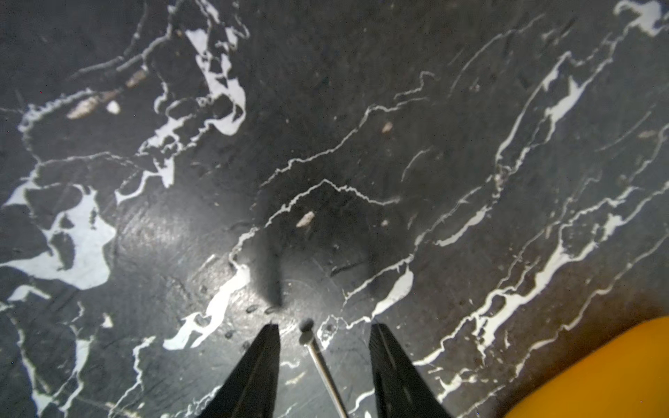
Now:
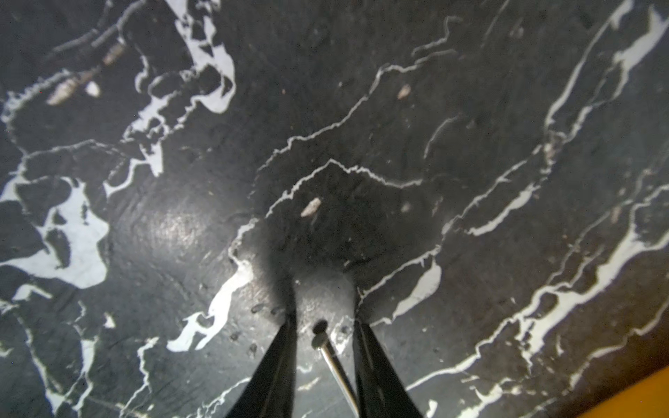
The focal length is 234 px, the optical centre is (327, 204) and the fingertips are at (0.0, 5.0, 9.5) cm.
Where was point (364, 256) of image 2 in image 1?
[350, 262]
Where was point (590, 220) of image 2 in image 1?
[529, 236]
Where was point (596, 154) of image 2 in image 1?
[533, 184]
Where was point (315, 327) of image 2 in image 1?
[303, 326]
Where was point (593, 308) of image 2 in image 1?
[532, 308]
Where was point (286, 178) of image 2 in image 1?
[285, 193]
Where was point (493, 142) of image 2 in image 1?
[456, 171]
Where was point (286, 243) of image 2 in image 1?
[282, 250]
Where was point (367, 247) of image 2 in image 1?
[352, 255]
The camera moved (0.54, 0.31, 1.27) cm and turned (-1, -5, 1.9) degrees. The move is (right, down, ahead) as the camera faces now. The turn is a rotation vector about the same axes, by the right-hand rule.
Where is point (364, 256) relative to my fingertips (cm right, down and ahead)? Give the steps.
Same point in image 1: (350, 262)
Lens distortion: small
Corrected for the turn = (350, 262) rotated by (1, 5, -1.9) degrees = (373, 257)
Shift in x = 373 - 364 = 9 px, too small to triangulate
Depth ≈ 8.7 cm
Right of the camera = (x - centre x) · depth / focal length = (364 - 327) · 8.7 / 234 = 1.4 cm
Down from the camera = (y - centre y) · depth / focal length = (256 - 204) · 8.7 / 234 = 1.9 cm
From the fingertips = (right, down, depth) - fingertips = (1.4, 1.9, 8.7) - (0.0, 5.0, 9.5) = (1.4, -3.1, -0.8) cm
Is that point where the fingertips would close? no
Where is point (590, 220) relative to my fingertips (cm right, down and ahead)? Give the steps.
Same point in image 1: (529, 236)
Lens distortion: small
Corrected for the turn = (529, 236) rotated by (1, 5, -1.9) degrees = (568, 227)
Shift in x = 568 - 590 = -22 px
Pixels from centre = 568 - 327 = 241 px
Depth = (focal length · move right - pixels from centre · move ahead) / shift = (234 · 0.54 - 241 · 1.27) / (-22) = (126.36 - 306.07) / (-22) = -179.71 / (-22) = 8.2 cm
Right of the camera = (x - centre x) · depth / focal length = (590 - 327) · 8.2 / 234 = 9.2 cm
Down from the camera = (y - centre y) · depth / focal length = (220 - 204) · 8.2 / 234 = 0.6 cm
From the fingertips = (right, down, depth) - fingertips = (9.2, 0.6, 8.2) - (0.0, 5.0, 9.5) = (9.2, -4.4, -1.3) cm
Is that point where the fingertips would close? no
